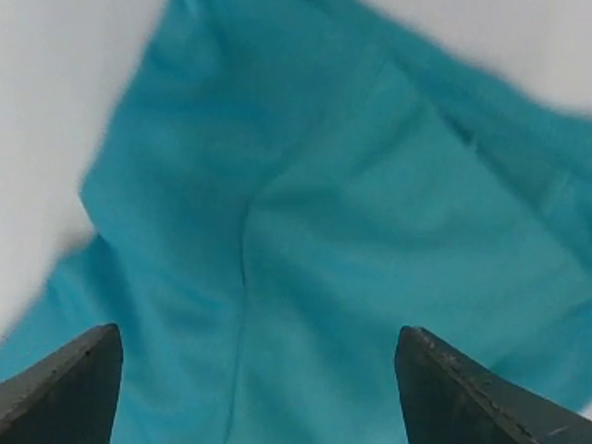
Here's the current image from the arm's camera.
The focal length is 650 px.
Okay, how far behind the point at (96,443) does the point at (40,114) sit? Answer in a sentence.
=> The front-to-back separation from the point at (96,443) back to the point at (40,114) is 15.3 centimetres.
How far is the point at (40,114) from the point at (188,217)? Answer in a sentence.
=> Going straight from the point at (40,114) to the point at (188,217) covers 8.7 centimetres.
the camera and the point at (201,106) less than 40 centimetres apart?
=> yes
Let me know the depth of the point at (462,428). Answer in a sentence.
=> Along the camera's viewing axis, the point at (462,428) is 10.2 centimetres out.
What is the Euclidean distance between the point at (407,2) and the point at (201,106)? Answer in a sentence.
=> The straight-line distance between the point at (407,2) and the point at (201,106) is 9.3 centimetres.
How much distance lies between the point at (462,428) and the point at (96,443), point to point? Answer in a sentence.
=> The distance from the point at (462,428) to the point at (96,443) is 7.2 centimetres.
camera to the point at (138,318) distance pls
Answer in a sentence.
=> The camera sees the point at (138,318) at a depth of 26.4 centimetres.
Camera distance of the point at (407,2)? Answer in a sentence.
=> The camera sees the point at (407,2) at a depth of 26.5 centimetres.
